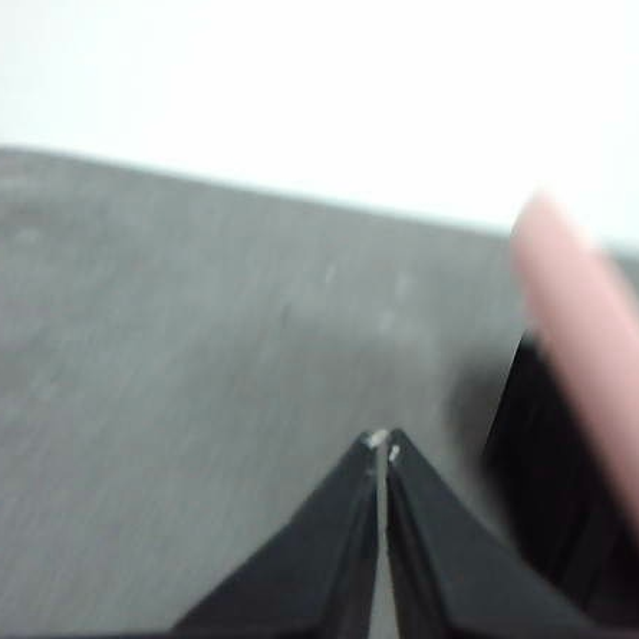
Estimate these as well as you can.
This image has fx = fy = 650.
Input: What's the along-axis gap between the gripper tips and the pink plate near (x=638, y=437)? (in cm)
Output: ~7.2 centimeters
Input: Sideways, where's the pink plate near (x=638, y=437) compared to the fingertips? (in cm)
Output: 7.9 centimeters right
